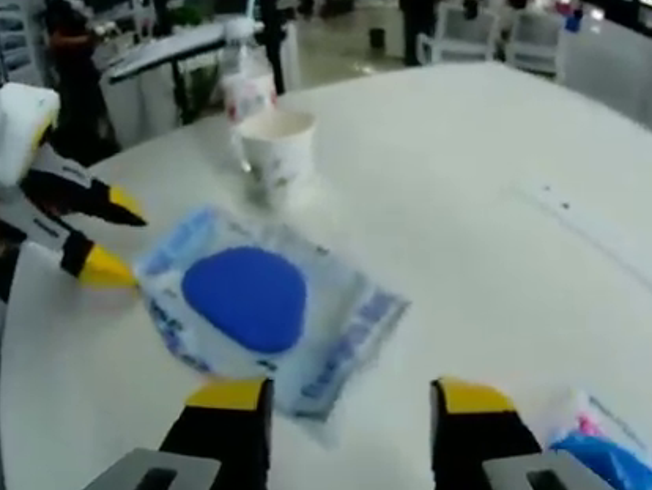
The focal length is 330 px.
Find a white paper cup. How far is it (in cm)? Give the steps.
Pixel: (265, 153)
Edge pixels: (244, 158), (312, 158)
Size in pixels = 312 − 244 = 68 px
Actual size ≈ 6.0 cm
Depth = focal length × actual size ÷ size in pixels = 330 × 6.0 ÷ 68 = 29.1 cm
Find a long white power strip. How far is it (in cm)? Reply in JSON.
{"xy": [594, 229], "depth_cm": 27.8}
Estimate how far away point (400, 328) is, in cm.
21.5
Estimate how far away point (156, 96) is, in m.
1.412
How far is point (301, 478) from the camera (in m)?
0.143
